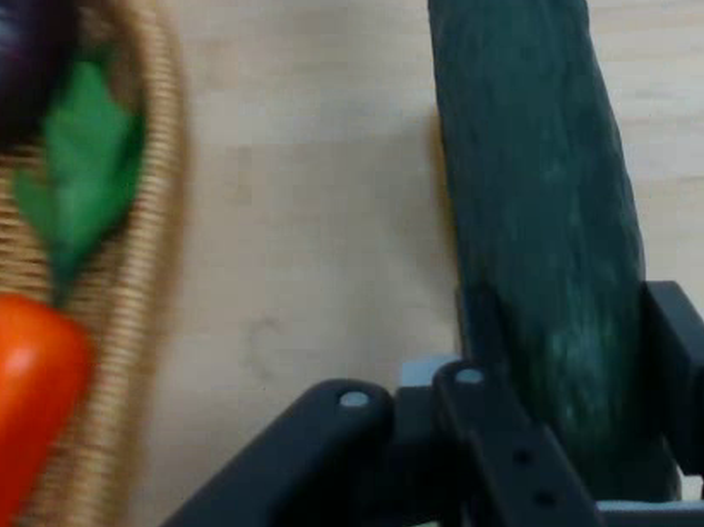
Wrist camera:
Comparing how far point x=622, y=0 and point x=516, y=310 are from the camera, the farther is point x=622, y=0.
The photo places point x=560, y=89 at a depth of 191 millimetres.
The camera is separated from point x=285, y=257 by 372 millimetres.
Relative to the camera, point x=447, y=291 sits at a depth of 358 millimetres.
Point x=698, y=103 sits 371 millimetres from the camera.
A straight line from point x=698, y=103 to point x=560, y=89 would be 201 millimetres long.
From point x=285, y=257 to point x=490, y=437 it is 249 millimetres.
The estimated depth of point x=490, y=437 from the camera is 127 millimetres.
